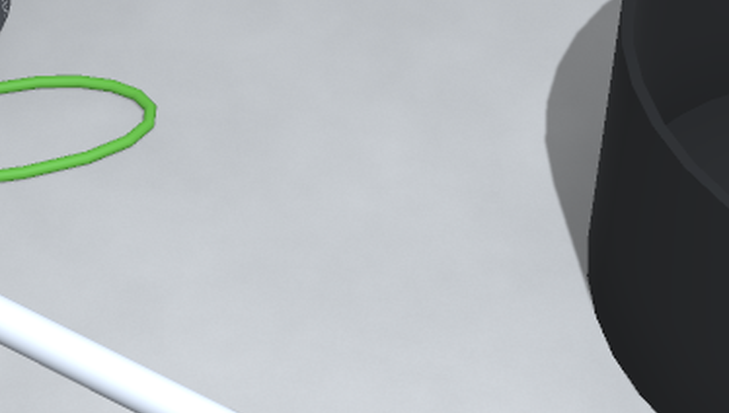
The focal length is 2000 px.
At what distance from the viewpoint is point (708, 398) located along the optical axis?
20.92 inches

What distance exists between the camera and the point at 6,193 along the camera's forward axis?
23.57 inches

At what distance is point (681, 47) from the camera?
1.964 feet

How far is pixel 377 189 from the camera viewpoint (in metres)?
0.606

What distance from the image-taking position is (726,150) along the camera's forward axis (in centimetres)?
61.7

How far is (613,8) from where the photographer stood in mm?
662
